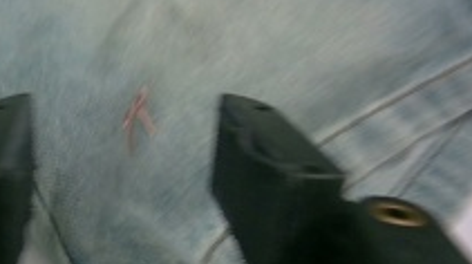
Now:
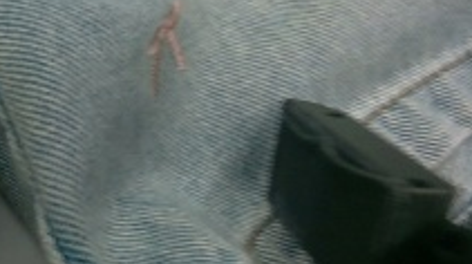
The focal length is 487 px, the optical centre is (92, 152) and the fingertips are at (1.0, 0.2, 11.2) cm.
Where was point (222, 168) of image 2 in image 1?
[187, 203]
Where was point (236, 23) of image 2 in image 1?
[193, 101]
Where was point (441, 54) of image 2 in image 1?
[337, 122]
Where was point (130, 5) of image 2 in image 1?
[111, 93]
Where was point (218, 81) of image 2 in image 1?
[182, 140]
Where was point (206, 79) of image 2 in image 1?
[174, 139]
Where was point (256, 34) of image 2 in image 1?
[208, 109]
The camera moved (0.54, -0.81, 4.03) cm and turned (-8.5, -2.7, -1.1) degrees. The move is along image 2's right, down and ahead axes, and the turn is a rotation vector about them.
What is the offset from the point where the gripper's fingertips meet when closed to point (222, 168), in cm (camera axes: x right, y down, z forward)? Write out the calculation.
Match in image 1: (187, 203)
Lens distortion: small
Corrected for the turn = (187, 203) rotated by (8.5, 2.7, 1.1) degrees = (210, 133)
Shift in y = 133 - 168 = -35 px
Pixels from centre = 133 - 152 = -19 px
Depth = (focal length · move down - pixels from centre · move ahead) / shift = (487 · (-0.81) - (-19) · 4.03) / (-35) = (-394.47 - (-76.57)) / (-35) = -317.9 / (-35) = 9.1 cm
Right of the camera = (x - centre x) · depth / focal length = (222 - 92) · 9.1 / 487 = 2.4 cm
Down from the camera = (y - centre y) · depth / focal length = (168 - 152) · 9.1 / 487 = 0.3 cm
From the fingertips = (right, down, depth) - fingertips = (2.4, 0.3, 9.1) - (1.0, 0.2, 11.2) = (1.4, 0.1, -2.1) cm
Between the fingers? yes
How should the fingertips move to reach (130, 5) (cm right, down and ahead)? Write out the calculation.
Match in image 1: (111, 93)
Lens distortion: small
Corrected for the turn = (111, 93) rotated by (8.5, 2.7, 1.1) degrees = (137, 18)
Shift in y = 18 - 5 = 13 px
Pixels from centre = 18 - 152 = -134 px
Depth = (focal length · move down - pixels from centre · move ahead) / shift = (487 · (-0.81) - (-134) · 4.03) / 13 = (-394.47 - (-540.02)) / 13 = 145.55 / 13 = 11.2 cm
Right of the camera = (x - centre x) · depth / focal length = (130 - 92) · 11.2 / 487 = 0.9 cm
Down from the camera = (y - centre y) · depth / focal length = (5 - 152) · 11.2 / 487 = -3.4 cm
From the fingertips = (right, down, depth) - fingertips = (0.9, -3.4, 11.2) - (1.0, 0.2, 11.2) = (-0.1, -3.6, 0.0) cm
Between the fingers? no
